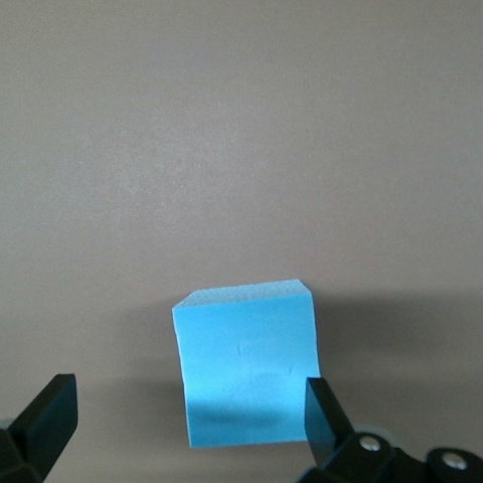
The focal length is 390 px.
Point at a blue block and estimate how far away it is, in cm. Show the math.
Location: (248, 336)
Opposite edges: (182, 371), (317, 358)
Size in pixels = √((317 − 182)² + (371 − 358)²) = 136 px
Physical size ≈ 5.6 cm
Distance = focal length × physical size / size in pixels = 390 × 5.6 / 136 = 16.1 cm
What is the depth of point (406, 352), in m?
0.21
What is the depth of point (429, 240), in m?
0.21
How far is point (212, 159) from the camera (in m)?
0.22
